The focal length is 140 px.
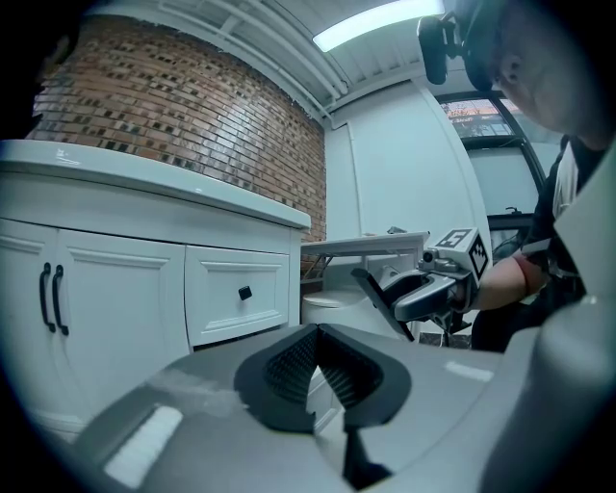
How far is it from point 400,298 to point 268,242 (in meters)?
0.35

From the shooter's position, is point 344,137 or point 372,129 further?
point 344,137

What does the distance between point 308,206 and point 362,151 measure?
772 mm

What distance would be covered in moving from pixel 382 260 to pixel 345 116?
1700 mm

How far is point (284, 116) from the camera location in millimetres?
1044

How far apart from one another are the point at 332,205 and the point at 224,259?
121.4 cm

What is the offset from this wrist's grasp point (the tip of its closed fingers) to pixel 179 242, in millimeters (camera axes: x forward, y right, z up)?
(130, -276, 66)

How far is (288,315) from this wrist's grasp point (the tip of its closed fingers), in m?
0.38

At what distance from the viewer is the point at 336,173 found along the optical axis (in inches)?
53.86

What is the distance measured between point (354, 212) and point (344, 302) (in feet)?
2.73

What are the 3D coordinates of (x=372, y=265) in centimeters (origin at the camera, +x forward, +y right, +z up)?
(105.8, 47.3, -13.2)

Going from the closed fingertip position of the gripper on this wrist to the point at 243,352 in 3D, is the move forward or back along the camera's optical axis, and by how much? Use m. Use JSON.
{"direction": "back", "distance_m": 0.049}

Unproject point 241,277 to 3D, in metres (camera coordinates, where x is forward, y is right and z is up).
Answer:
(0.340, -0.172, -0.074)

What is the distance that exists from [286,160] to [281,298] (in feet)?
3.49

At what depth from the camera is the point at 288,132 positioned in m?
1.08

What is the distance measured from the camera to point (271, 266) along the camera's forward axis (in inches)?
16.05

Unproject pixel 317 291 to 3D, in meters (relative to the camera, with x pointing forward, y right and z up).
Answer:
(1.141, 0.057, -0.349)

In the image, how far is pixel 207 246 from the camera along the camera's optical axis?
0.28 m

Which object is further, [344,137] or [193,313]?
[344,137]

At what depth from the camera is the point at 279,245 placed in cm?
43.8

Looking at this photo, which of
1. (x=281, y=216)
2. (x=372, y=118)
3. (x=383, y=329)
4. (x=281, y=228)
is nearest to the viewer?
(x=281, y=216)

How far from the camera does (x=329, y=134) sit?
1.46 metres

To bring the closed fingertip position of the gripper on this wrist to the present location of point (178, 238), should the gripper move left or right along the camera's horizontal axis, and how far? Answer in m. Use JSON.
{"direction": "left", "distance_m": 0.277}

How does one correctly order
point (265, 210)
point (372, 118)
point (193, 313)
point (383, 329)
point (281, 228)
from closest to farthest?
point (193, 313)
point (265, 210)
point (281, 228)
point (383, 329)
point (372, 118)

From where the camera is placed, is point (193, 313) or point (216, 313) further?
point (216, 313)

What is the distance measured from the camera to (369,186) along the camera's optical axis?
1154 mm

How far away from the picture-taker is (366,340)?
0.07m
